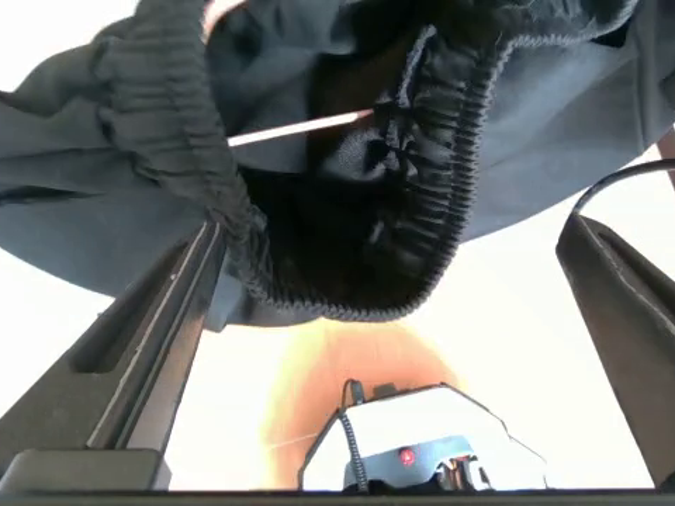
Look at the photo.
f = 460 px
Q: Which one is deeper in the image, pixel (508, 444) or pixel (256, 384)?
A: Pixel (256, 384)
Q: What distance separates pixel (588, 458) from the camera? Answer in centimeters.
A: Around 122 centimetres
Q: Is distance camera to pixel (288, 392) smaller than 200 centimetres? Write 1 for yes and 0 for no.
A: 1
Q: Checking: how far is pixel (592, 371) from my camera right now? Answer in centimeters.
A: Around 127 centimetres
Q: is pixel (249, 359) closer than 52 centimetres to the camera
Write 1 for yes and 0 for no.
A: 0
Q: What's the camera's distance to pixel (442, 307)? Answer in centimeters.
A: Around 132 centimetres
